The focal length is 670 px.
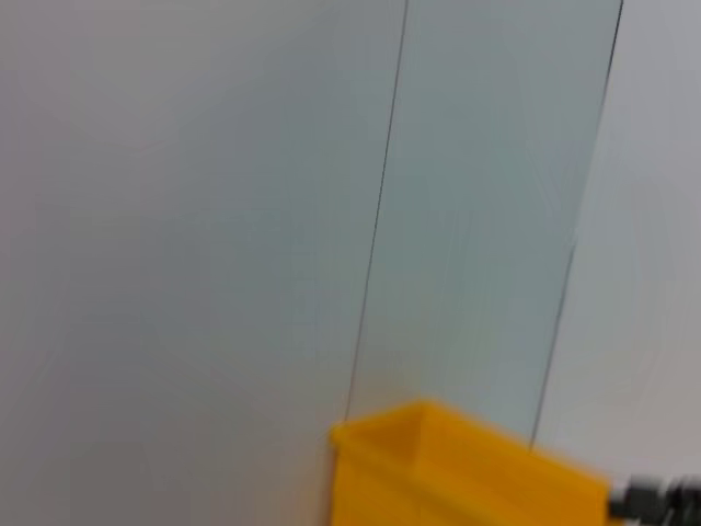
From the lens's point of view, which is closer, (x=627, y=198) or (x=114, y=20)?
(x=114, y=20)

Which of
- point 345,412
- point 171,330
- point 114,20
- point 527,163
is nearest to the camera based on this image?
point 114,20

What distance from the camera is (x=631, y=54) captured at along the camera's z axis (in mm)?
805

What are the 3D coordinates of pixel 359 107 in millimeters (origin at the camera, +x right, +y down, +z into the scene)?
(13, -121, 509)

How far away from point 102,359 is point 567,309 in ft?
2.10

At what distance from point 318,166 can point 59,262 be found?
200mm

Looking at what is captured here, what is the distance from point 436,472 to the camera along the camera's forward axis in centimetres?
63.3

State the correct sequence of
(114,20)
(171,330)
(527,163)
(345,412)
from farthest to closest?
(527,163)
(345,412)
(171,330)
(114,20)

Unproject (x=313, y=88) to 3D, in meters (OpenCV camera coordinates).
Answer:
(-0.021, -0.125, 0.468)

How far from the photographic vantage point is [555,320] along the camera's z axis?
0.87 metres

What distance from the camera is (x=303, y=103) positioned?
463 mm

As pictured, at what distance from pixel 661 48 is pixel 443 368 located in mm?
457

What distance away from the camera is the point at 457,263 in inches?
26.08

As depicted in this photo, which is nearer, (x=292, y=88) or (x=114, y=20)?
(x=114, y=20)

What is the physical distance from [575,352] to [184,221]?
0.61m

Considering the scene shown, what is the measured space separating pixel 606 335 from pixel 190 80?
63.4 cm

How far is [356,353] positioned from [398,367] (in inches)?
2.74

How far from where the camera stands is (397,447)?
0.63 m

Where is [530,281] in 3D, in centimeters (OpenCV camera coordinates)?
(22.4, 1.8, 80.1)

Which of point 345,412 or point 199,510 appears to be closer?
point 199,510

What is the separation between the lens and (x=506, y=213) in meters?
0.72

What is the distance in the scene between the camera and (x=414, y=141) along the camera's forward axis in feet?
1.87

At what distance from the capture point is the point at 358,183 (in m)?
0.53
